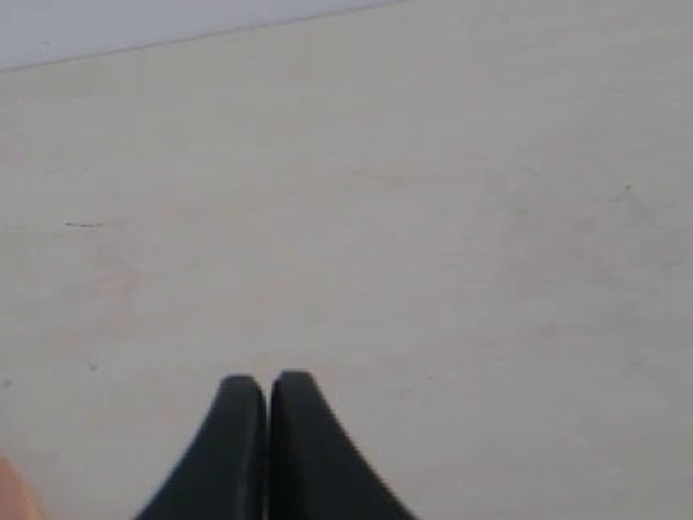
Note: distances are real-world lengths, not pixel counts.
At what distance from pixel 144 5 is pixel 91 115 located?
11.7 cm

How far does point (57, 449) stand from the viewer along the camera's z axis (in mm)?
343

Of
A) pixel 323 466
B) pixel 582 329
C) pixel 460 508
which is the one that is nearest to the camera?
pixel 323 466

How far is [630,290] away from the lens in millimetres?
382

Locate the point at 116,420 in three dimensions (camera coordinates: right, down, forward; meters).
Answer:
(-0.097, 0.068, 0.352)

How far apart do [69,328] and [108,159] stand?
0.515 feet

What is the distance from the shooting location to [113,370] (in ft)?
1.231

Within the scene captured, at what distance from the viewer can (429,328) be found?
37.6 centimetres

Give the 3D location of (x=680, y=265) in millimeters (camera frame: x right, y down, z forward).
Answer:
(147, 2, 392)

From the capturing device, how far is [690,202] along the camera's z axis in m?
0.426

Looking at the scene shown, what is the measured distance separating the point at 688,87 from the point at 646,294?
18.8 centimetres

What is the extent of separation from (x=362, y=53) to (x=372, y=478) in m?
0.538

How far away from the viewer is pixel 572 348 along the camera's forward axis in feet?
1.178

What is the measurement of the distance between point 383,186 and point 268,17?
25.7cm

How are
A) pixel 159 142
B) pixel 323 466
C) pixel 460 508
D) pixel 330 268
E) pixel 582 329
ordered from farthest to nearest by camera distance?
pixel 159 142 > pixel 330 268 > pixel 582 329 > pixel 460 508 > pixel 323 466

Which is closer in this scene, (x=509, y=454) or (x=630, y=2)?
(x=509, y=454)

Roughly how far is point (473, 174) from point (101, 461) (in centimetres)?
24.6

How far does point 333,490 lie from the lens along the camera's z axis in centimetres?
8.7

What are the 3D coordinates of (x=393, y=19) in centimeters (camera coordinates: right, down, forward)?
(3.6, -18.4, 64.1)

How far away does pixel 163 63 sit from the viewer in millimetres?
629

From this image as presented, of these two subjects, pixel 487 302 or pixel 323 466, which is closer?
pixel 323 466

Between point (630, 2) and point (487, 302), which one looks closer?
point (487, 302)

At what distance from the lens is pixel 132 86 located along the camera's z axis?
603 mm
